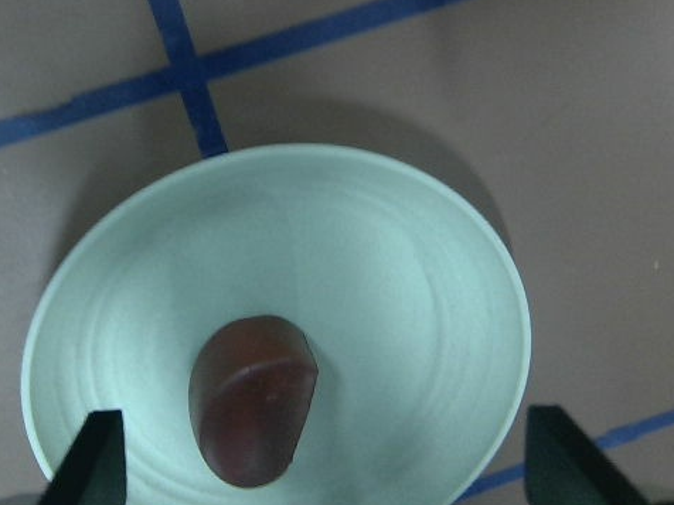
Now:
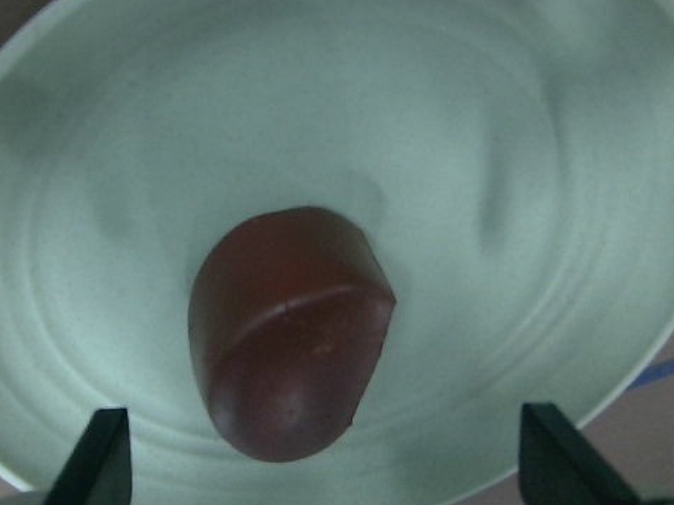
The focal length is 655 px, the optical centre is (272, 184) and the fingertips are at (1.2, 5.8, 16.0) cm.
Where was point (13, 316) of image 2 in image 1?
[77, 377]
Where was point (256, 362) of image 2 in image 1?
[230, 405]
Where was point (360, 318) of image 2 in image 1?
[295, 380]
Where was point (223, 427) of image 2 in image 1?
[207, 455]
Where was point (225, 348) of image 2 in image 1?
[212, 396]
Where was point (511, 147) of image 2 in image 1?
[399, 285]
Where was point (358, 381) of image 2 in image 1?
[296, 425]
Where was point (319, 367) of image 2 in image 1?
[269, 411]
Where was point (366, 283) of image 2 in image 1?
[299, 358]
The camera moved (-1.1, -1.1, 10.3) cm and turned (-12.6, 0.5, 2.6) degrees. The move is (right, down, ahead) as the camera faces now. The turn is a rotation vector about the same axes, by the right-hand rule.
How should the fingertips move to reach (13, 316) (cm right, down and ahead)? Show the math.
Match in image 1: (77, 377)
Lens distortion: small
With the camera's turn undone = (77, 377) rotated by (12.6, -0.5, -2.6) degrees = (84, 236)
Shift in y = 236 − 316 = -80 px
Pixels from centre = 236 − 184 = 52 px
Depth = (focal length × move down − pixels from centre × move ahead) ÷ shift = (655 × (-1.1) − 52 × 10.3) ÷ (-80) = (-720.5 − 535.6) ÷ (-80) = -1256.1 ÷ (-80) = 15.7 cm
Right of the camera = (x − centre x) × depth ÷ focal length = (13 − 272) × 15.7 ÷ 655 = -6.2 cm
Down from the camera = (y − centre y) × depth ÷ focal length = (316 − 184) × 15.7 ÷ 655 = 3.2 cm
Offset = (right, down, depth) − fingertips = (-6.2, 3.2, 15.7) − (1.2, 5.8, 16.0) = (-7.4, -2.6, -0.3) cm
Would closing now pinch that exact spot? no
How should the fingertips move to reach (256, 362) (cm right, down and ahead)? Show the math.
Match in image 1: (230, 405)
Lens distortion: small
With the camera's turn undone = (230, 405) rotated by (12.6, -0.5, -2.6) degrees = (233, 255)
Shift in y = 255 − 362 = -107 px
Pixels from centre = 255 − 184 = 71 px
Depth = (focal length × move down − pixels from centre × move ahead) ÷ shift = (655 × (-1.1) − 71 × 10.3) ÷ (-107) = (-720.5 − 731.3) ÷ (-107) = -1451.8 ÷ (-107) = 13.6 cm
Right of the camera = (x − centre x) × depth ÷ focal length = (256 − 272) × 13.6 ÷ 655 = -0.3 cm
Down from the camera = (y − centre y) × depth ÷ focal length = (362 − 184) × 13.6 ÷ 655 = 3.7 cm
Offset = (right, down, depth) − fingertips = (-0.3, 3.7, 13.6) − (1.2, 5.8, 16.0) = (-1.5, -2.1, -2.4) cm
Would closing now pinch that exact spot? no
